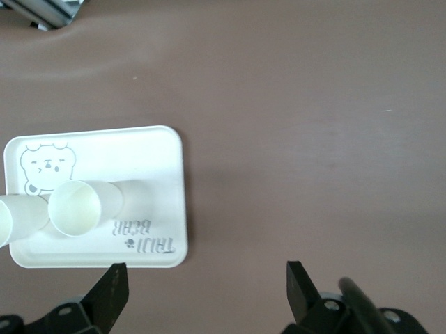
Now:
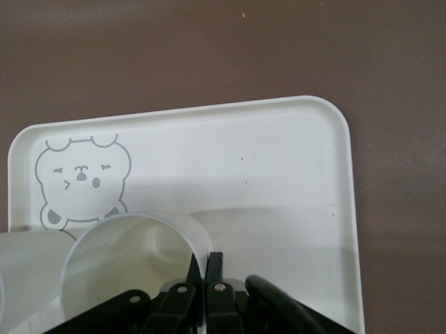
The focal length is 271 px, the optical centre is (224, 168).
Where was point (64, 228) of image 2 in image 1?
[39, 194]
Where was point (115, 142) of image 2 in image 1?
[66, 146]
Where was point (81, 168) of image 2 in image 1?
[47, 160]
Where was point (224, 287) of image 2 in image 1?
on the gripper
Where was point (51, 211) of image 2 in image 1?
[31, 185]
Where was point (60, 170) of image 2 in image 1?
[35, 162]
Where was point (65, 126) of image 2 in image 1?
[37, 137]
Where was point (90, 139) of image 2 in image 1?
[52, 144]
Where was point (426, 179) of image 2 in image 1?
[219, 167]
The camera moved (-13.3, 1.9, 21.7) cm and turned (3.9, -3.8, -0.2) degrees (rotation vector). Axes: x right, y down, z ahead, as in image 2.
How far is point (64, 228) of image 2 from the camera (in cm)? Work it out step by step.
Same point in image 1: (39, 194)
Lens distortion: small
With the camera's turn undone = (39, 194) rotated by (-3.9, 3.8, 0.2) degrees = (63, 211)
Parallax in y = 211 - 228 = -17 px
Pixels from centre = 211 - 168 = 43 px
Depth = (focal length * move down - pixels from centre * move ahead) / parallax = (271 * 1.9 - 43 * 21.7) / (-17) = (514.9 - 933.1) / (-17) = -418.2 / (-17) = 24.6 cm
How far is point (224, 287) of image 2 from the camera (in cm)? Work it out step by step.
Same point in image 1: it moves with the camera, so can't triangulate
Depth ≈ 11.8 cm
